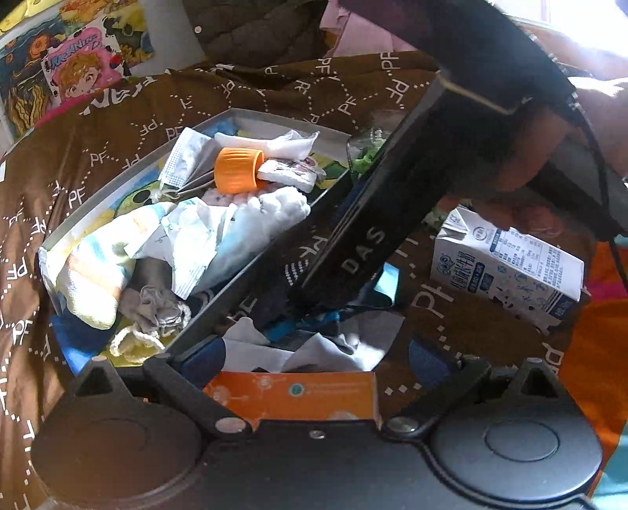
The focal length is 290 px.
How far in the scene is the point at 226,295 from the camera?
0.211m

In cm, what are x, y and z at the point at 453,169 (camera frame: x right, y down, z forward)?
(4.7, -3.5, 8.9)

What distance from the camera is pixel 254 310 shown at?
21.0cm

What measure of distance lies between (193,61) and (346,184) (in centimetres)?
92.8

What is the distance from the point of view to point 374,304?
17.4cm

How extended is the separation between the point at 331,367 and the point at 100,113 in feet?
1.826

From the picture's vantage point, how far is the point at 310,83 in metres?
0.418

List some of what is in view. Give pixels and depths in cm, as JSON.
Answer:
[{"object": "milk carton", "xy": [507, 266], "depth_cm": 16.3}, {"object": "orange box", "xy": [291, 391], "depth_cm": 13.2}]

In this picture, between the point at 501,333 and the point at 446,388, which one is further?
the point at 501,333

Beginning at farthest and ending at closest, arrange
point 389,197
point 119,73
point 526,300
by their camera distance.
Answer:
point 119,73, point 526,300, point 389,197

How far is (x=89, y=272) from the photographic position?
0.578ft

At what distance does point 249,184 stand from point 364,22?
0.365 meters

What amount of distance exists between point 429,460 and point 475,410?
0.021m

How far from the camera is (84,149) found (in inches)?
12.88

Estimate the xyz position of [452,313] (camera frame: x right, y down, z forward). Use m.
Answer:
(0.097, 0.031, 0.193)

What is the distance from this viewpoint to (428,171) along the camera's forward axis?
9.2 cm

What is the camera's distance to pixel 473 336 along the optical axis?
0.179 meters

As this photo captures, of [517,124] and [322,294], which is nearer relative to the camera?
[517,124]
